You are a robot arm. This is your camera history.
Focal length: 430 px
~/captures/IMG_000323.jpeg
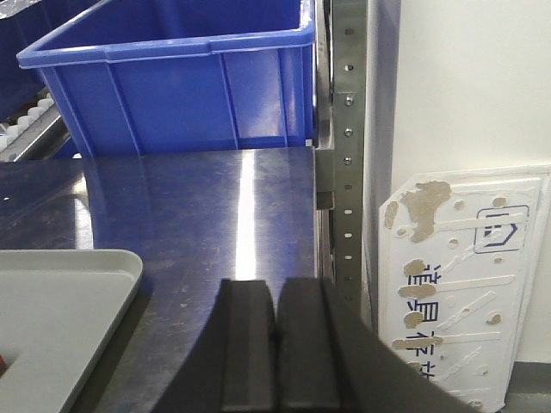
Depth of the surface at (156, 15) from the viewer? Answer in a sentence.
Looking through the camera, the surface at (156, 15) is about 861mm away.
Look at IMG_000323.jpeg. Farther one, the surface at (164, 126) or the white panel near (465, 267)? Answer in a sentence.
Ranking the surface at (164, 126) and the white panel near (465, 267) by depth, the farther comes out as the white panel near (465, 267).
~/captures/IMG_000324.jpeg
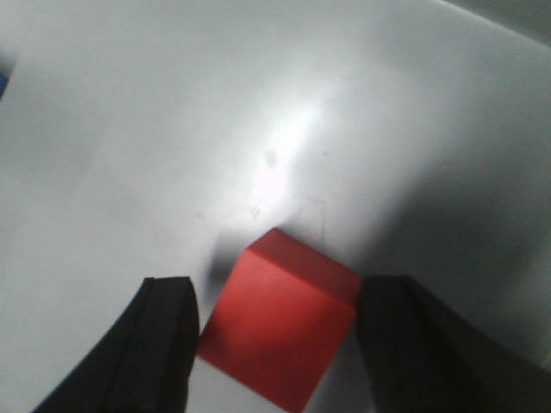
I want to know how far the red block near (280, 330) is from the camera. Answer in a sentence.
The red block near (280, 330) lies at roughly 111mm from the camera.
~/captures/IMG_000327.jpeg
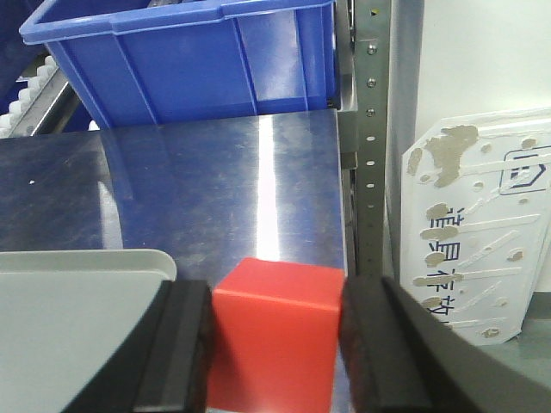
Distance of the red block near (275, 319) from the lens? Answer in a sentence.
Seen from the camera, the red block near (275, 319) lies at a depth of 105mm.
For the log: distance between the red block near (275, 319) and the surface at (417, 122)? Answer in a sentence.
The distance separating the red block near (275, 319) and the surface at (417, 122) is roughly 681mm.
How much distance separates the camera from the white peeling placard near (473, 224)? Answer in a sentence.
In camera coordinates, the white peeling placard near (473, 224) has a depth of 841mm.
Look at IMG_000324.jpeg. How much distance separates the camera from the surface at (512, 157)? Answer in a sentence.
Seen from the camera, the surface at (512, 157) lies at a depth of 132mm.
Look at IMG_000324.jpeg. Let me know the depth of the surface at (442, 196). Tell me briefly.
The surface at (442, 196) lies at roughly 138mm from the camera.
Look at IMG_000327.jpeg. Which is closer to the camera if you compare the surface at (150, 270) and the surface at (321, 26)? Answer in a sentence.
Between the surface at (150, 270) and the surface at (321, 26), the one that comes first in depth is the surface at (150, 270).
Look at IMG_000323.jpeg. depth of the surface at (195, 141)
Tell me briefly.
The depth of the surface at (195, 141) is 560mm.
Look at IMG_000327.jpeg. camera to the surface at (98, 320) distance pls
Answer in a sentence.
The surface at (98, 320) has a depth from the camera of 320mm.
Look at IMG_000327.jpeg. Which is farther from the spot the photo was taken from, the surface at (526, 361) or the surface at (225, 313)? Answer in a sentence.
Out of the surface at (526, 361) and the surface at (225, 313), the one further from the camera is the surface at (526, 361).
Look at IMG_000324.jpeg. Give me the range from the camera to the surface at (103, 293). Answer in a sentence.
From where the picture was taken, the surface at (103, 293) is about 169mm away.
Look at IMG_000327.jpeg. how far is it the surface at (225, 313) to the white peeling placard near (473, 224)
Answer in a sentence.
In the real scene, the surface at (225, 313) and the white peeling placard near (473, 224) are separated by 837mm, point to point.
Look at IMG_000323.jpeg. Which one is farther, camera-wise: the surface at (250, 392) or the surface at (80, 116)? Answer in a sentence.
Of the surface at (250, 392) and the surface at (80, 116), the more distant from the viewpoint is the surface at (80, 116).
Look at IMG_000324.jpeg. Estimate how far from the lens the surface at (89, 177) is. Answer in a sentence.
The image puts the surface at (89, 177) at a depth of 167mm.
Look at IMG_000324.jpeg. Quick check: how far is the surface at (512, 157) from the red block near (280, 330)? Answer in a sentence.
The direct distance between the surface at (512, 157) and the red block near (280, 330) works out to 88mm.
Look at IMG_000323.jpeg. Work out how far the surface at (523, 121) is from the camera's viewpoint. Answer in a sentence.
From where the picture was taken, the surface at (523, 121) is about 691mm away.
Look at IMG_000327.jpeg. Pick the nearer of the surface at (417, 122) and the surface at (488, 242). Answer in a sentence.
Comparing the surface at (417, 122) and the surface at (488, 242), the smaller distance from the camera belongs to the surface at (417, 122).
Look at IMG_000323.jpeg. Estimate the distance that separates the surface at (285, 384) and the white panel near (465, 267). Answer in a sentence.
The white panel near (465, 267) lies at a distance from the surface at (285, 384) of about 832mm.
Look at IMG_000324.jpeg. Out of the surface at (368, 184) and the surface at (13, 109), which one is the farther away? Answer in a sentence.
Out of the surface at (368, 184) and the surface at (13, 109), the one further from the camera is the surface at (13, 109).
